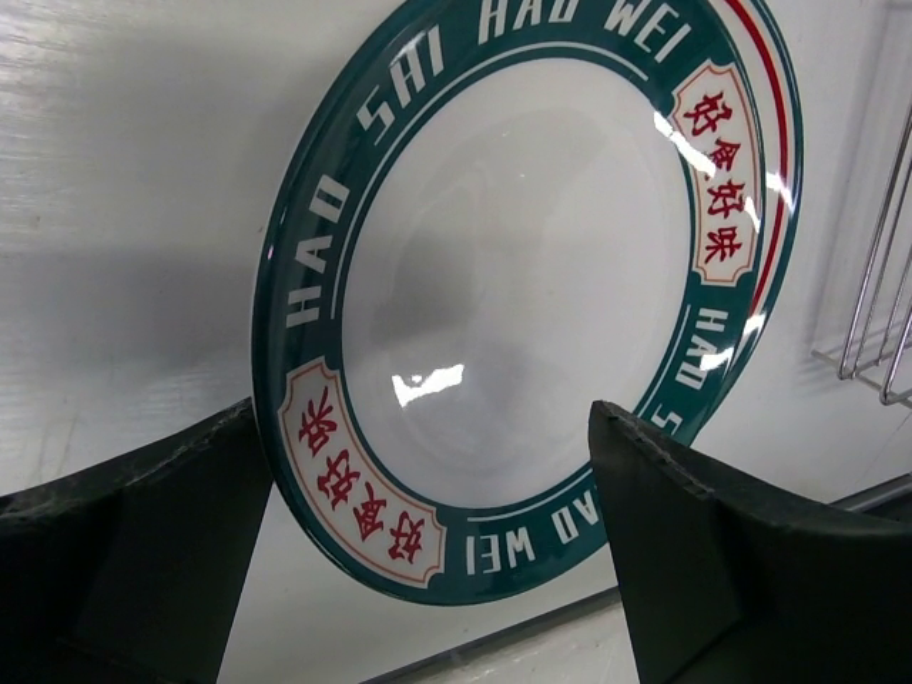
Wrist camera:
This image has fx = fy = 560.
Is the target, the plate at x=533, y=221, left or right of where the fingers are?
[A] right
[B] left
[A]

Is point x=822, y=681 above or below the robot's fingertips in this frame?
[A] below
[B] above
[A]

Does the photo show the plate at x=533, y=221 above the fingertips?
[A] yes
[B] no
[A]

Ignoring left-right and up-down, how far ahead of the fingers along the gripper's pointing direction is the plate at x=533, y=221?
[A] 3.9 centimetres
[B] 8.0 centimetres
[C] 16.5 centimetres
[B]

